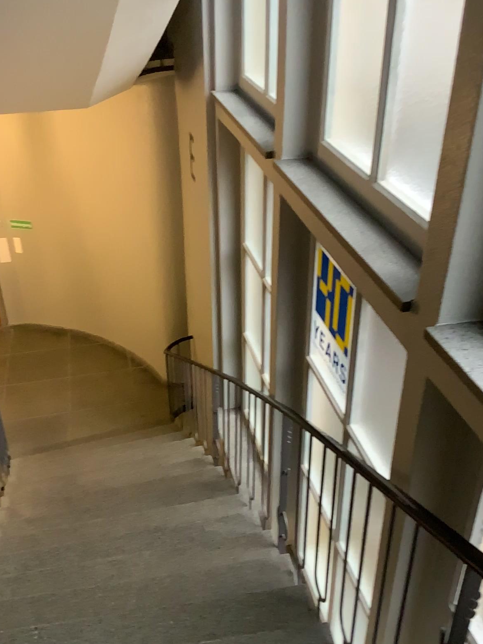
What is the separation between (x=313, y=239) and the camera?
3.40 m

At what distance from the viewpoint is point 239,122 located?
4.17m

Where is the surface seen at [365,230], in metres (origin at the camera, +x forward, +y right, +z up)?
(2.46, 0.47, 0.35)

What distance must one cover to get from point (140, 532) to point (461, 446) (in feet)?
7.50

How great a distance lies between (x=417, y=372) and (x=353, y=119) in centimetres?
130

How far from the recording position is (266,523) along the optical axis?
3.83 m

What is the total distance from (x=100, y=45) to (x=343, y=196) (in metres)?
1.95

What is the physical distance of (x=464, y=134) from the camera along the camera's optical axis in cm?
163

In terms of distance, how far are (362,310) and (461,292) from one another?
3.61ft

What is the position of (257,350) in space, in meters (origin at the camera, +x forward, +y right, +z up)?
(4.14, 0.10, -0.18)

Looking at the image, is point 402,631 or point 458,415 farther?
point 402,631

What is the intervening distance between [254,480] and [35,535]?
1396mm

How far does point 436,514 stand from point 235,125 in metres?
2.85

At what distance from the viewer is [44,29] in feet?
11.5

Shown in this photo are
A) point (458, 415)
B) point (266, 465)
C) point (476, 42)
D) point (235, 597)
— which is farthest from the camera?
point (266, 465)

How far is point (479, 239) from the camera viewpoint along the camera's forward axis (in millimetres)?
1761

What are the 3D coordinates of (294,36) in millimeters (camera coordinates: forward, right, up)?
(2978, 243, 1306)

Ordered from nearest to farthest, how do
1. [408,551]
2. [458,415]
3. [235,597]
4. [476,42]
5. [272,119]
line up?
[476,42], [458,415], [408,551], [235,597], [272,119]

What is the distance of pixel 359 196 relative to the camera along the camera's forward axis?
272 centimetres

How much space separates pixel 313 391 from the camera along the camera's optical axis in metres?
3.84

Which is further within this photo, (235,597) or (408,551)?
(235,597)

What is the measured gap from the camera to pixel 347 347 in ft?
10.5

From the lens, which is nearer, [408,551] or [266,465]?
[408,551]
